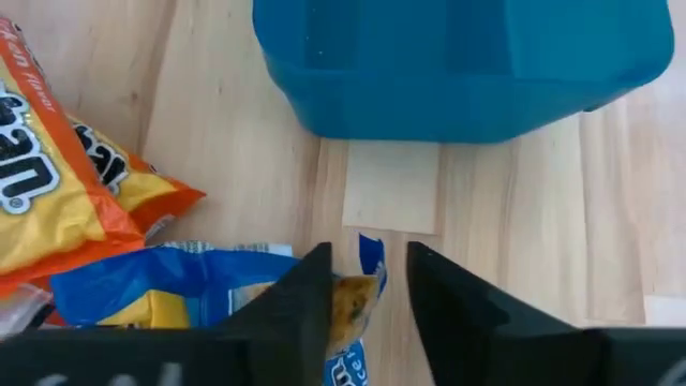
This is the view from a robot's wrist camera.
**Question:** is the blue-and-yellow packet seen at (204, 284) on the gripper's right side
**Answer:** no

